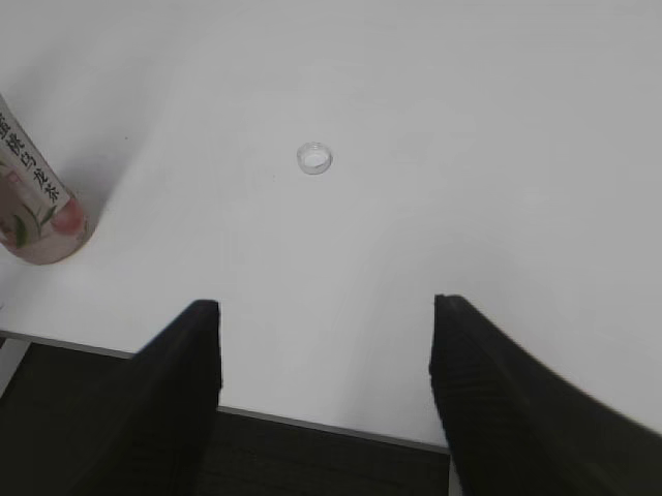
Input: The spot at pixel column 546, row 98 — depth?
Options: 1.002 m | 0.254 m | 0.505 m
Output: 0.505 m
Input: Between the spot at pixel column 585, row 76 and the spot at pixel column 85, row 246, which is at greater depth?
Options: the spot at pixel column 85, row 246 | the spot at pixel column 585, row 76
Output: the spot at pixel column 585, row 76
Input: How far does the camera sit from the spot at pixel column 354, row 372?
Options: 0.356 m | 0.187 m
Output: 0.356 m
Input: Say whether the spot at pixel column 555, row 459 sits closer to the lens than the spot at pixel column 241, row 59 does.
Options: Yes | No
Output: Yes
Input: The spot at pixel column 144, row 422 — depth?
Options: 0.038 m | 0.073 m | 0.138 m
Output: 0.073 m
